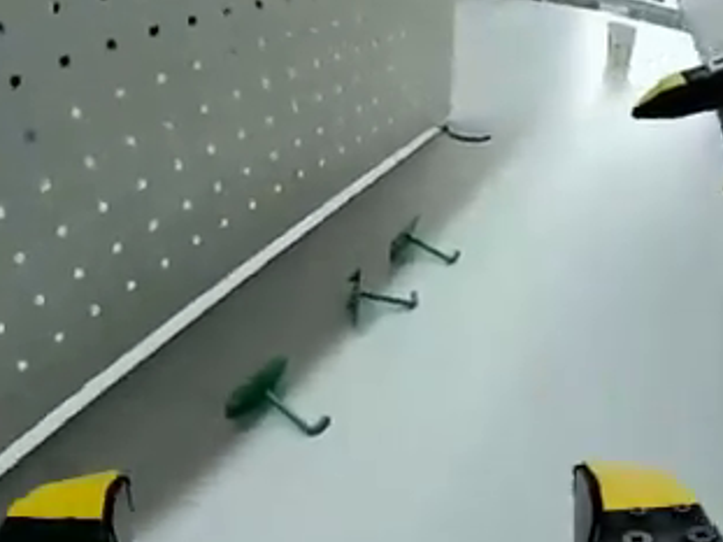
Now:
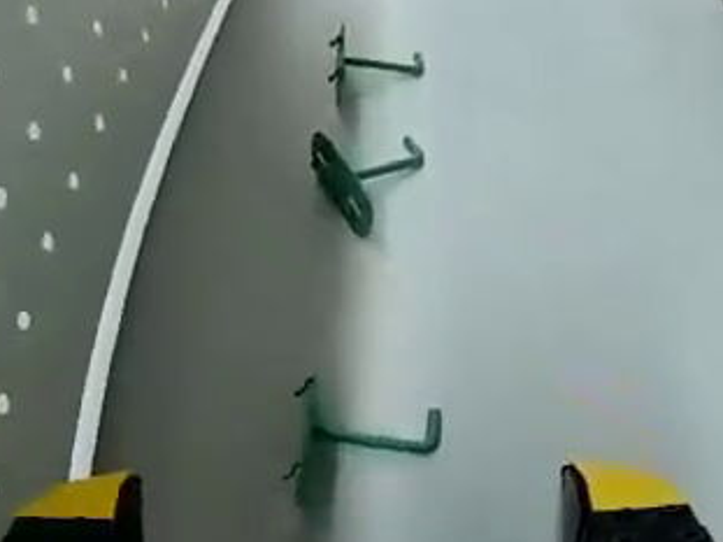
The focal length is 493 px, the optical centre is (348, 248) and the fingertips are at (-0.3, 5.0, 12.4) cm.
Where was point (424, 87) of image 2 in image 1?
[453, 271]
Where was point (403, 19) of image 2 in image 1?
[473, 225]
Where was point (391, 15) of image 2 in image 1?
[466, 219]
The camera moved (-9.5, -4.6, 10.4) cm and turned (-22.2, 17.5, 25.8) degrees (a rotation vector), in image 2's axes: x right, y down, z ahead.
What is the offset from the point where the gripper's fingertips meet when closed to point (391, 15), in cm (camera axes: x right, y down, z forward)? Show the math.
In image 1: (466, 219)
Lens distortion: large, but it mostly cancels out here
Corrected for the turn = (466, 219) rotated by (22.2, -17.5, -25.8) degrees = (248, 0)
Parallax in x = 248 − 391 = -143 px
Pixels from centre = 248 − 348 = -100 px
Depth = (focal length × move right − pixels from centre × move ahead) ÷ parallax = (493 × (-9.5) − (-100) × 10.4) ÷ (-143) = (-4683.5 − (-1040)) ÷ (-143) = -3643.5 ÷ (-143) = 25.5 cm
Right of the camera ≈ 2.4 cm
Down from the camera ≈ -13.1 cm
From the fingertips = (right, down, depth) − fingertips = (2.4, -13.1, 25.5) − (-0.3, 5.0, 12.4) = (2.7, -18.1, 13.1) cm
Between the fingers? no
